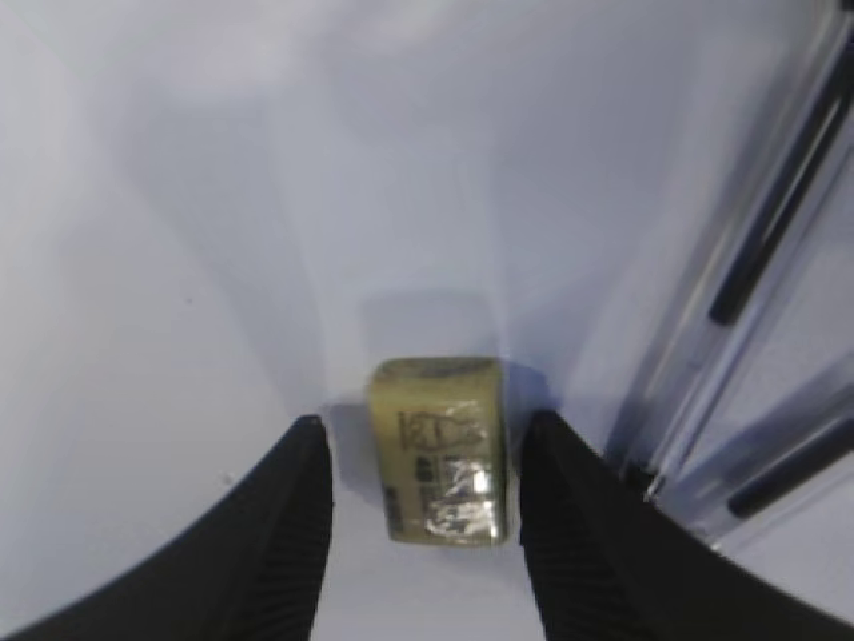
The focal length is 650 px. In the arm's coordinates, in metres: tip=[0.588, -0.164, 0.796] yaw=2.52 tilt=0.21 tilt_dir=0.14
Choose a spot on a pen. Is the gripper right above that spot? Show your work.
Pen: pixel (761, 267)
Going straight down, the gripper lands at: (423, 432)
Offset right in the image ≈ 0.051 m
Offset up in the image ≈ 0.037 m
Image right, in the arm's axes = (cos(yaw), sin(yaw)) = (cos(2.52), sin(2.52)) = (-0.813, 0.582)
Image up, in the arm's axes = (-sin(yaw), cos(yaw)) = (-0.582, -0.813)
Move = offset right * image right + offset up * image up = 0.051 * (-0.813, 0.582) + 0.037 * (-0.582, -0.813) = (-0.063, 0.000) m
New position = tip + move = (0.588, -0.164) + (-0.063, 0.000) = (0.525, -0.164) m
Distance to move = sqrt((-0.063)^2 + 0.000^2) = 0.063 m
Lined up (within 0.02 m)? 0.063 >= 0.02, so no
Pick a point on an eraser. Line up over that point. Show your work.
Eraser: pixel (441, 456)
Going straight down, the gripper lands at: (423, 432)
Offset right in the image ≈ 0.005 m
Offset up in the image ≈ 0.003 m
Image right, in the arm's axes = (cos(yaw), sin(yaw)) = (cos(2.52), sin(2.52)) = (-0.813, 0.582)
Image up, in the arm's axes = (-sin(yaw), cos(yaw)) = (-0.582, -0.813)
Move = offset right * image right + offset up * image up = 0.005 * (-0.813, 0.582) + 0.003 * (-0.582, -0.813) = (-0.006, 0.000) m
New position = tip + move = (0.588, -0.164) + (-0.006, 0.000) = (0.582, -0.164) m
Distance to move = sqrt((-0.006)^2 + 0.000^2) = 0.006 m
Lined up to begin with (within 0.02 m)? 0.006 < 0.02, so yes
